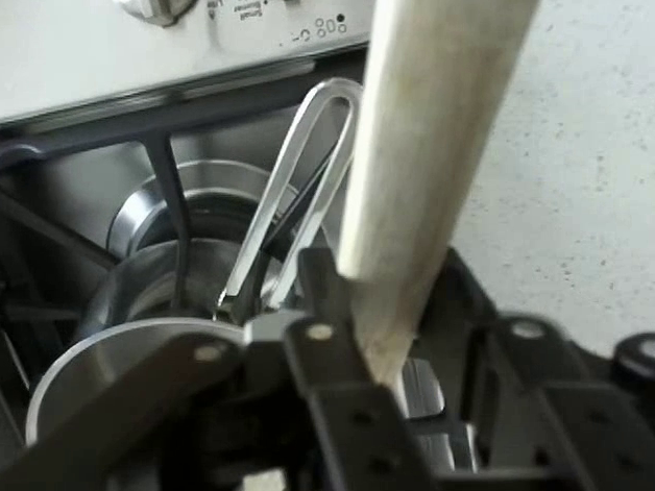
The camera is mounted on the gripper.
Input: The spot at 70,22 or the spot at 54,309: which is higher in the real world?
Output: The spot at 54,309.
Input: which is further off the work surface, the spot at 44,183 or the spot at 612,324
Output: The spot at 44,183.
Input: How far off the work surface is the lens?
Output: ~447 millimeters.
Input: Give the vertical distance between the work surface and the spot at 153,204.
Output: ~34 millimeters.
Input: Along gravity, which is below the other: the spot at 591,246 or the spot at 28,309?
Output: The spot at 591,246.
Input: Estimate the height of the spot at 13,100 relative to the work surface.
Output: ~42 millimeters.
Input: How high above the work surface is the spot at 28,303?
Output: ~53 millimeters.
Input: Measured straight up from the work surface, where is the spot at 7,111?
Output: ~44 millimeters.
